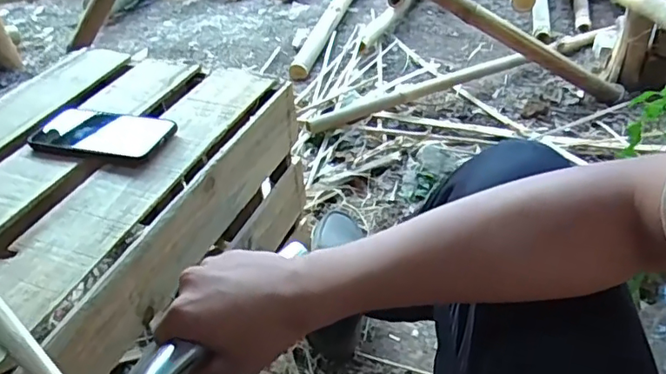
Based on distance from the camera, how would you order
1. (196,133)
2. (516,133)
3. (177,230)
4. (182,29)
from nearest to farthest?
1. (177,230)
2. (196,133)
3. (516,133)
4. (182,29)

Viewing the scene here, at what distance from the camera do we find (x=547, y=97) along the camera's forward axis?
51.79 inches

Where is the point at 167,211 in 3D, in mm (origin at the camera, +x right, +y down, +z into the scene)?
(-167, 25, 558)

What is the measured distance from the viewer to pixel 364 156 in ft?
3.86

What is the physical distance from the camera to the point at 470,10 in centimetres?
119.7

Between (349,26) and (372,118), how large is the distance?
0.61 metres

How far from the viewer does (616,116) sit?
1.21m

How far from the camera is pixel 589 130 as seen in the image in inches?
47.22

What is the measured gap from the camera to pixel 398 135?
4.096 ft

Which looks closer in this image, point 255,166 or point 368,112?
point 255,166

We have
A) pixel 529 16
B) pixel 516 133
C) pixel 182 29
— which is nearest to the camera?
pixel 516 133

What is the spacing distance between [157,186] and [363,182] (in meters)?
0.60

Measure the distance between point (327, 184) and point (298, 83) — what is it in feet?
1.70

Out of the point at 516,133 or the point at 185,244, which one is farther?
the point at 516,133

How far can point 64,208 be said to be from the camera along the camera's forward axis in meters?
0.55

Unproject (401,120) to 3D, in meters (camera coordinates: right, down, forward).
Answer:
(0.162, -0.158, 1.310)

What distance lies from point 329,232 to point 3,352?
0.56m

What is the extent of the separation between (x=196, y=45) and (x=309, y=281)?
1.59 metres

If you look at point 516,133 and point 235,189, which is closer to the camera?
point 235,189

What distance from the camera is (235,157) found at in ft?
2.11

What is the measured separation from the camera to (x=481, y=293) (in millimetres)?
381

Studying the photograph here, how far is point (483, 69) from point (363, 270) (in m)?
1.17

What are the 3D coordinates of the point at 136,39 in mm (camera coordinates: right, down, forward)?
(-684, -512, 1923)
